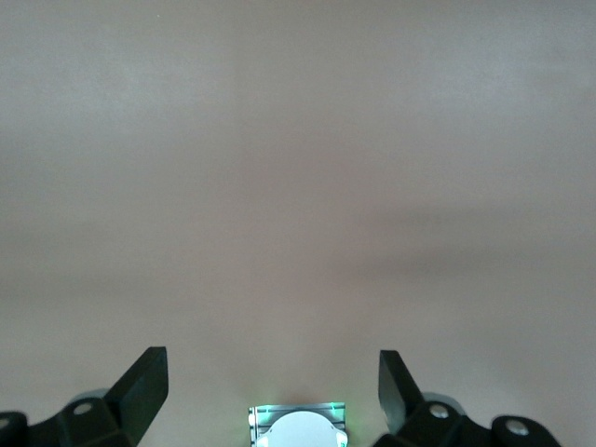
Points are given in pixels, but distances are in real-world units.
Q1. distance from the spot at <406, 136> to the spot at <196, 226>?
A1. 39 cm

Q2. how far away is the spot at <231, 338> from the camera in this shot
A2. 69 cm

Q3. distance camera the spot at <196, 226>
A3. 62 cm

